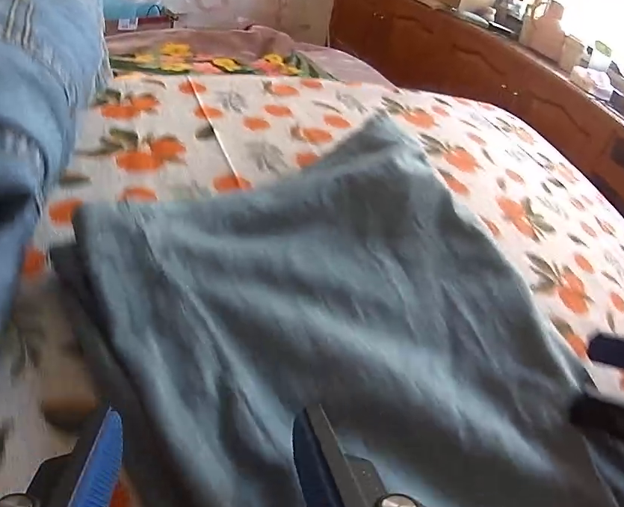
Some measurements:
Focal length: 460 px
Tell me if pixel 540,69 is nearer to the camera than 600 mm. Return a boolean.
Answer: False
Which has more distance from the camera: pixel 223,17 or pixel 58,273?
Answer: Pixel 223,17 is deeper.
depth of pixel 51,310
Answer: Roughly 154 mm.
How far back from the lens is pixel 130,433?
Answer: It's about 126 mm away.
